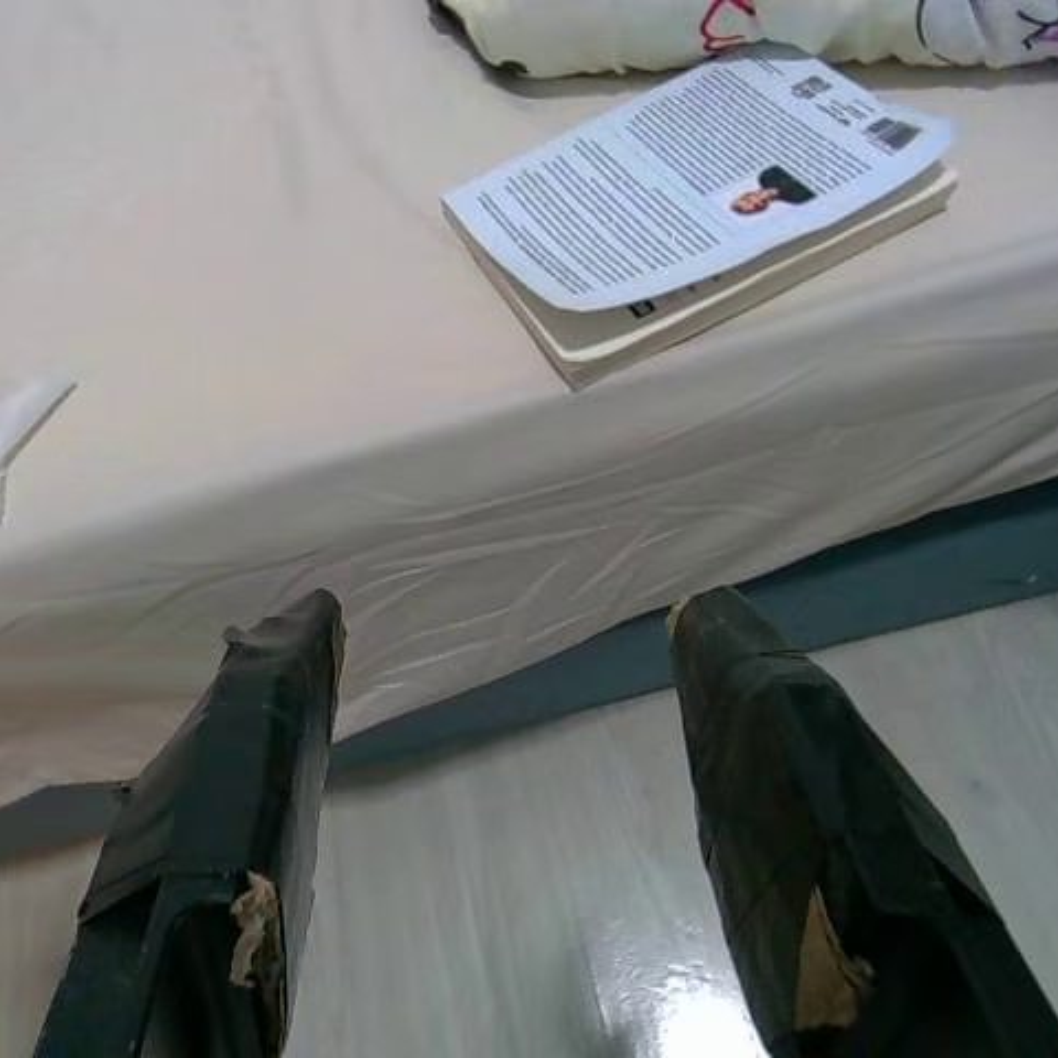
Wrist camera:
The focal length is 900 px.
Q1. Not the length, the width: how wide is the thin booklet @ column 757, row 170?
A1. 7.9 inches

